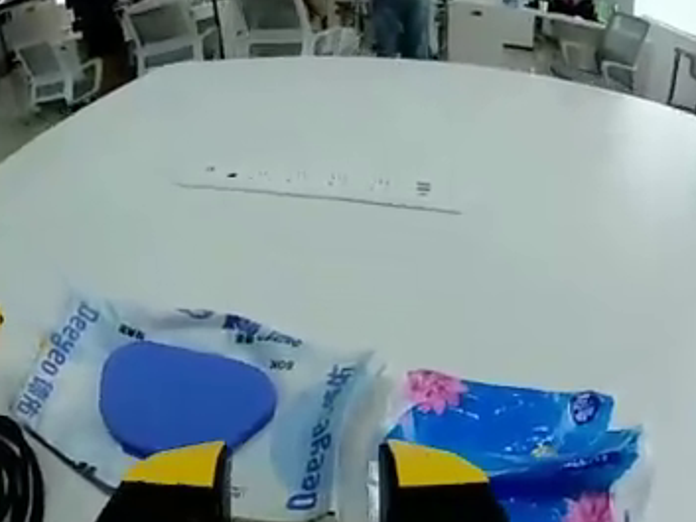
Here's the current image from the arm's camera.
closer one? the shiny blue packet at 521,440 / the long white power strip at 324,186 Going with the shiny blue packet.
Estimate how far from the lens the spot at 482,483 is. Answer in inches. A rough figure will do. Approximately 3 inches.
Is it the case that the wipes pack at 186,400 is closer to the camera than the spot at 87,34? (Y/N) Y
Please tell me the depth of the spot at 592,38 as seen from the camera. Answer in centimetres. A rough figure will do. Depth: 238 centimetres.
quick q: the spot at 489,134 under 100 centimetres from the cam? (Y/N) Y
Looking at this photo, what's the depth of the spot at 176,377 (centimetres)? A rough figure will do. I'd say 22 centimetres.
